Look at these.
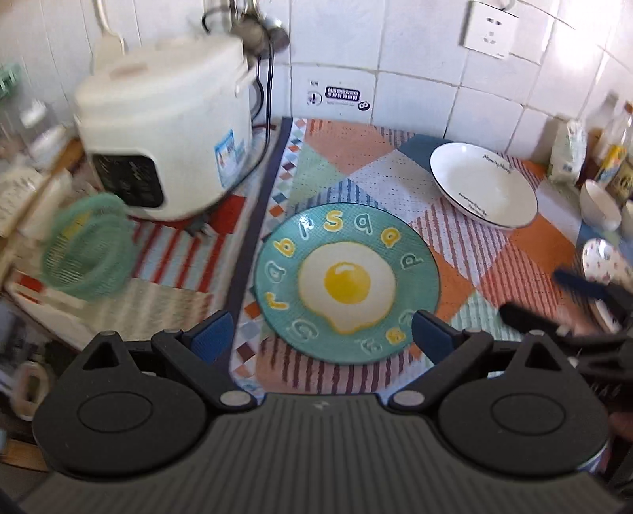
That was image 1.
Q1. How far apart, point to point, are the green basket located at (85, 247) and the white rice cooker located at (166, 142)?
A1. Around 20.7 cm

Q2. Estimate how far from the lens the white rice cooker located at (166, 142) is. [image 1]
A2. Around 26.7 cm

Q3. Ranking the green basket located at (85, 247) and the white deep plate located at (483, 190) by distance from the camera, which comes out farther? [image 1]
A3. The white deep plate

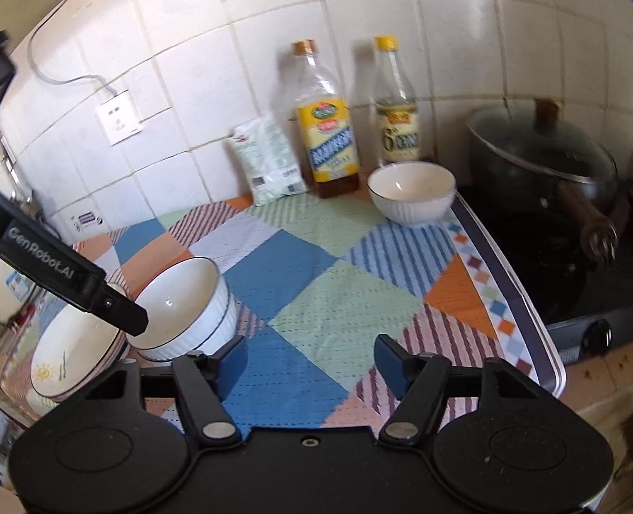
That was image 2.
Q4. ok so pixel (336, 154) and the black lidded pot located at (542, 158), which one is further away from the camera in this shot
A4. Pixel (336, 154)

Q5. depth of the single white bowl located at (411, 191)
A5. Around 42.1 cm

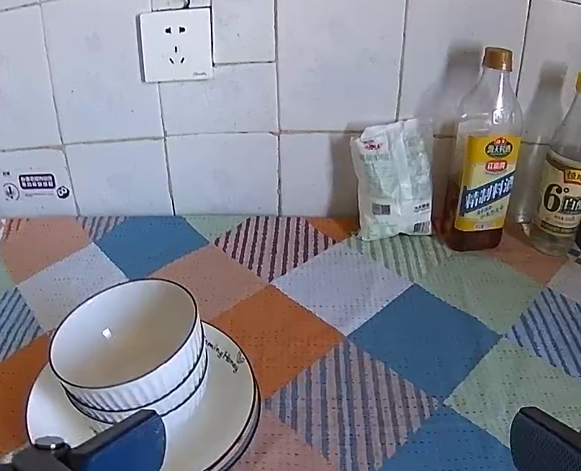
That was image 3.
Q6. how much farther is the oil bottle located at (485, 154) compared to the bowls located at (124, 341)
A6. Around 21.3 cm

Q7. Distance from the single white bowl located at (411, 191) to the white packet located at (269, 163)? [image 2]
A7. Around 23.3 cm

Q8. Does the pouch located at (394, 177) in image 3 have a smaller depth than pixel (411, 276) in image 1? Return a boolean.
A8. False

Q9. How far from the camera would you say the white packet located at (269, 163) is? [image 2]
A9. Around 49.3 cm

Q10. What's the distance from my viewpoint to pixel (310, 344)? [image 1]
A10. Around 27.2 cm

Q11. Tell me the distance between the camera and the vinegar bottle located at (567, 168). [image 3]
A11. Around 59.7 cm

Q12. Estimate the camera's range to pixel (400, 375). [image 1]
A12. Around 27.0 cm

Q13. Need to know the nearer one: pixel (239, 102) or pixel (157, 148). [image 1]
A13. Pixel (157, 148)

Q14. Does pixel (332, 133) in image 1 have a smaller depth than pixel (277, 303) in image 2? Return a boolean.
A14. False

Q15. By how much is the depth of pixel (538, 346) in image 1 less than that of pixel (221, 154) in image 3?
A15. 62.7 cm

